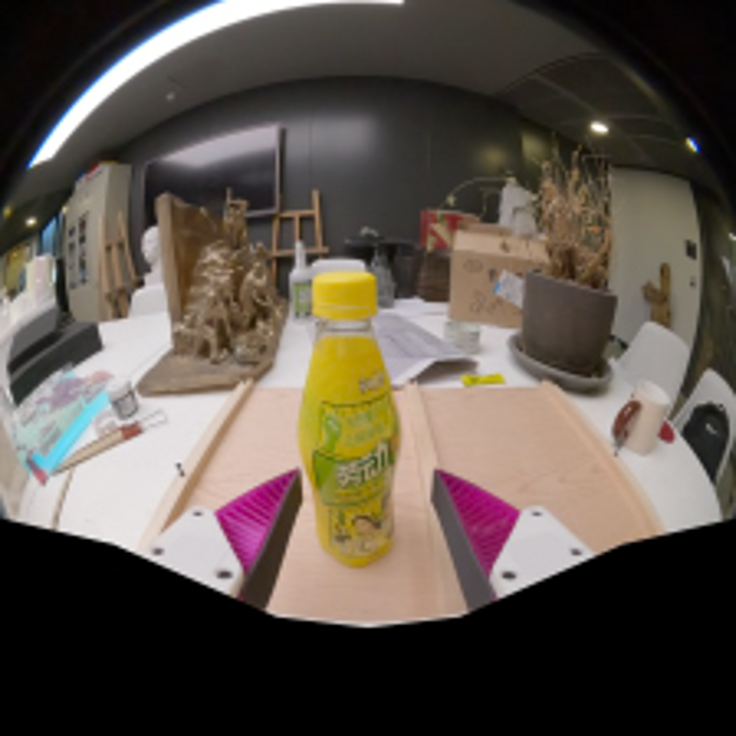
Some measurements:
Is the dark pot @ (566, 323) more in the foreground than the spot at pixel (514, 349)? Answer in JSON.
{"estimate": true}

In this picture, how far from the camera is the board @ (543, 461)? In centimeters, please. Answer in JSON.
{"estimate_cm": 30.7}

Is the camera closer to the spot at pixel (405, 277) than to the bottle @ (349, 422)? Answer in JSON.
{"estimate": false}

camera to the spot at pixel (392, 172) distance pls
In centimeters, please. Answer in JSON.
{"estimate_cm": 204.6}

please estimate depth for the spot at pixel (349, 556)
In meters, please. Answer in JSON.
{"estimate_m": 0.191}

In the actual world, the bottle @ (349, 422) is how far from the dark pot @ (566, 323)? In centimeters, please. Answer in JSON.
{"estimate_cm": 48.8}

